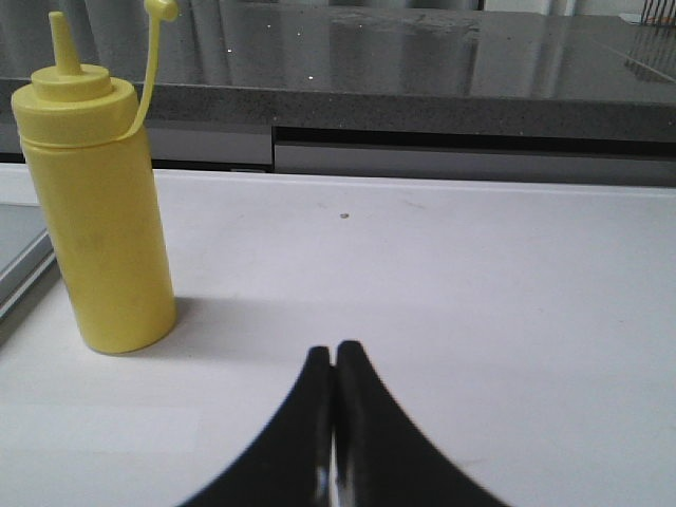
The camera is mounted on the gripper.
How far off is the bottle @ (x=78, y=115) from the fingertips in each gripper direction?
It needs 5.1in to the left, 1.5in up and 6.3in forward.
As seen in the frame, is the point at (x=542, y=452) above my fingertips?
No.
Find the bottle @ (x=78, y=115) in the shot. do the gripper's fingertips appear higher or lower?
In the shot, the gripper's fingertips appear lower than the bottle @ (x=78, y=115).
